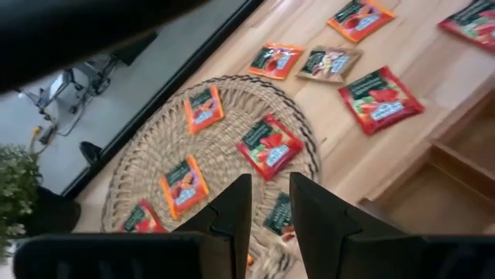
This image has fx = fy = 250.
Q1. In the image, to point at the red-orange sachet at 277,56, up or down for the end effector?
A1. Up

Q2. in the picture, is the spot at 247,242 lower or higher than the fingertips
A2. Lower

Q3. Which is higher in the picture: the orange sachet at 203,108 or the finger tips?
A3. The orange sachet at 203,108

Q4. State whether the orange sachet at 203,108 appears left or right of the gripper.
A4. Left

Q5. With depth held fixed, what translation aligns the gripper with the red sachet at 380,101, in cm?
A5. Right: 14.2 centimetres, up: 0.0 centimetres

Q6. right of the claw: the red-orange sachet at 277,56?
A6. Yes

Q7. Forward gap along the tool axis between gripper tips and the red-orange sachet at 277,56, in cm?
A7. 32.7 centimetres

